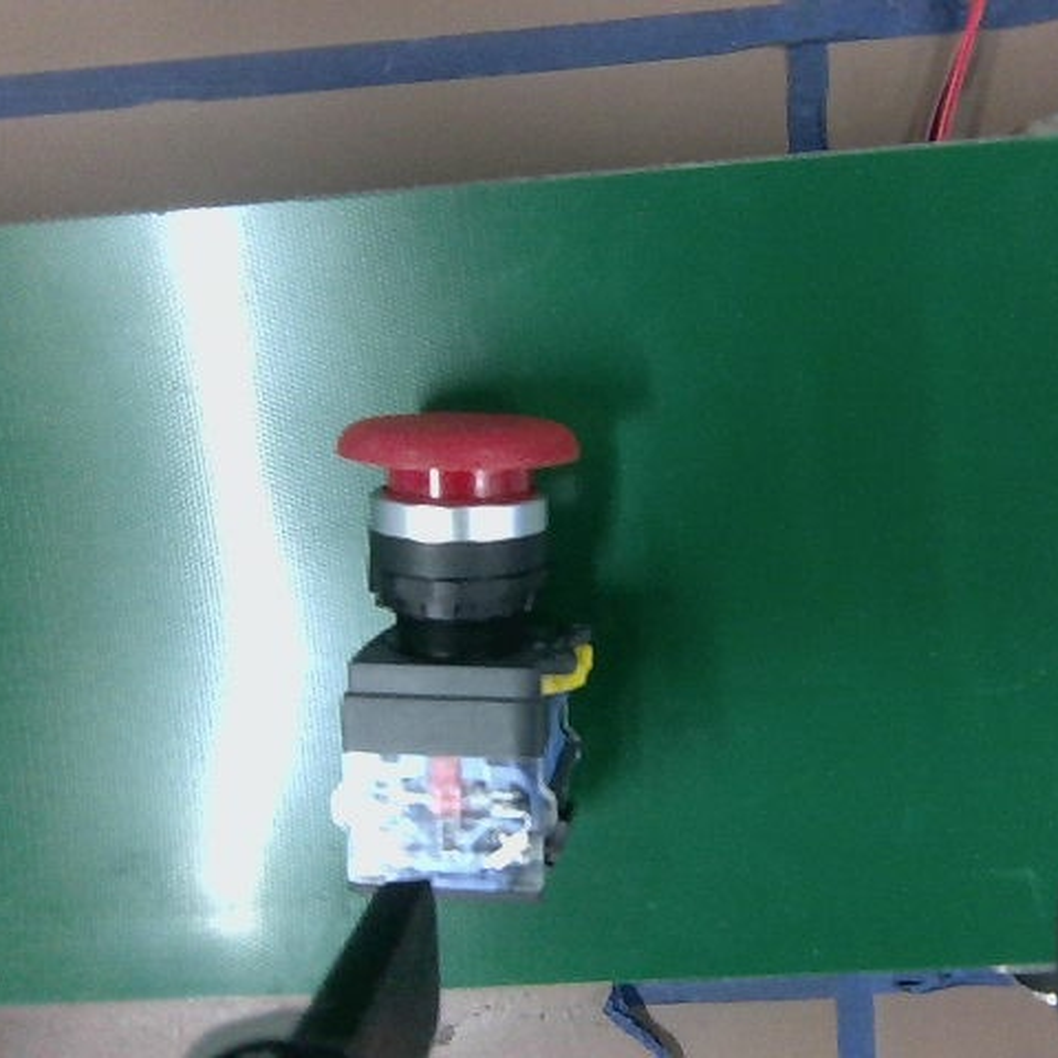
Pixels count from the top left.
> What length does the red-capped button have? A rough figure will do.
Measured along its longest side, the red-capped button is about 4cm.
> What is the distance between the camera and the red-capped button? A rough figure will do.
The depth of the red-capped button is 16cm.
